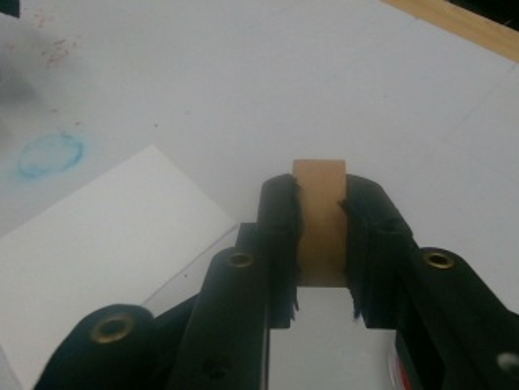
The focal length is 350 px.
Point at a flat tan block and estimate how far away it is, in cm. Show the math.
Pixel: (320, 220)
Edges: (319, 160), (319, 286)
Span in pixels = 286 − 160 = 126 px
Physical span ≈ 3.5 cm
Depth = focal length × physical span ÷ span in pixels = 350 × 3.5 ÷ 126 = 9.7 cm
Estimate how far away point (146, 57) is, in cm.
35.1
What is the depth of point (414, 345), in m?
0.068
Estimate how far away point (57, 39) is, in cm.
36.5
